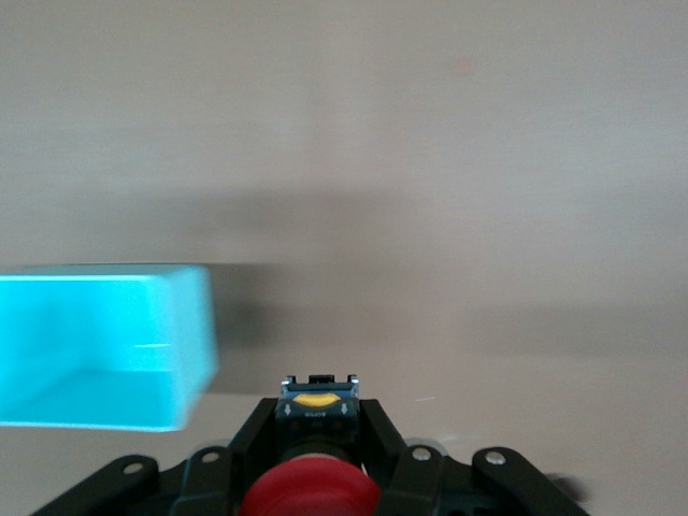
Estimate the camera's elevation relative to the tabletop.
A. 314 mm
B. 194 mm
A. 314 mm

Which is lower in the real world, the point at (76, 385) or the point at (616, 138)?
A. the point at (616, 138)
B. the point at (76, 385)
A. the point at (616, 138)

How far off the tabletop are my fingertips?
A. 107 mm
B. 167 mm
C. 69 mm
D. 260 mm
B. 167 mm

